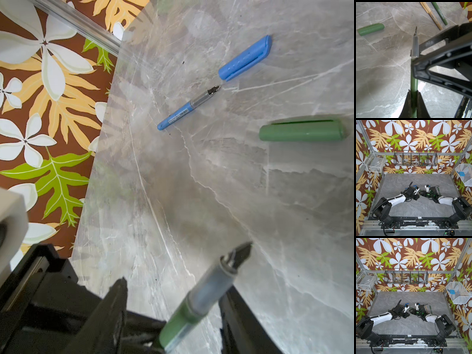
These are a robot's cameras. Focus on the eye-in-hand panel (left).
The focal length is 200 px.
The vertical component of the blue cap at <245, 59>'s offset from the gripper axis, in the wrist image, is 0.098 m up.
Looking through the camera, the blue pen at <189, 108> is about 0.270 m away.
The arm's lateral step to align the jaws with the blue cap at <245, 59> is 0.078 m right.
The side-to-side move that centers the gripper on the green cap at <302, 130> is 0.100 m right.
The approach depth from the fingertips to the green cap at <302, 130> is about 0.087 m.
